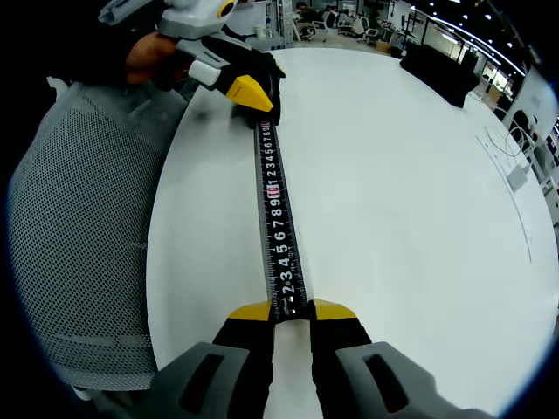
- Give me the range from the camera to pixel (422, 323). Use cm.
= 10.7
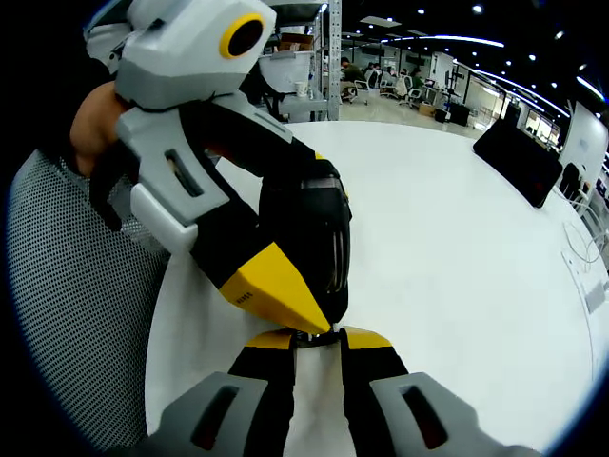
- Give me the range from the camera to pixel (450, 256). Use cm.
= 15.7
